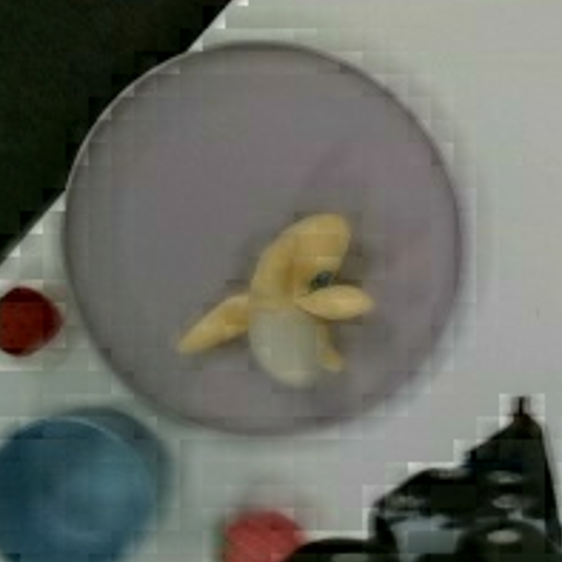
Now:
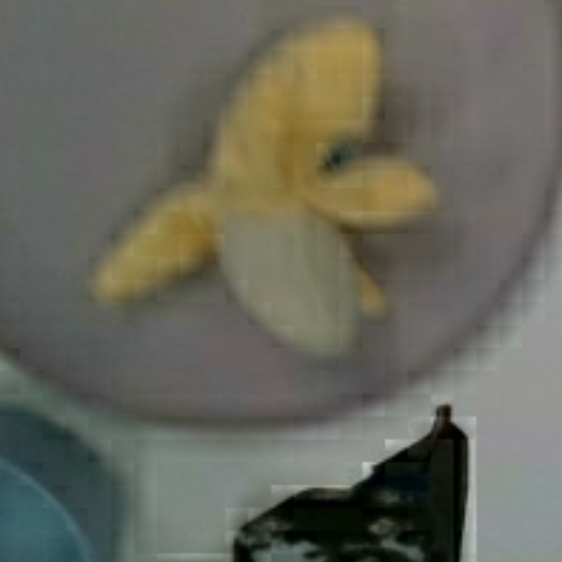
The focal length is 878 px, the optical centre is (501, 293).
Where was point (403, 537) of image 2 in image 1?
on the gripper
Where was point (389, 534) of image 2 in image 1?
on the gripper
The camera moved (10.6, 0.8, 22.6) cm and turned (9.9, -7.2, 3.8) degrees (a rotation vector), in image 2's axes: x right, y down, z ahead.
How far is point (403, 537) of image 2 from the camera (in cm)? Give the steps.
Same point in image 1: it moves with the camera, so can't triangulate
Estimated depth ≈ 11.0 cm
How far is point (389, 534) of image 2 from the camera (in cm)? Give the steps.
Same point in image 1: it moves with the camera, so can't triangulate
Estimated depth ≈ 11.2 cm
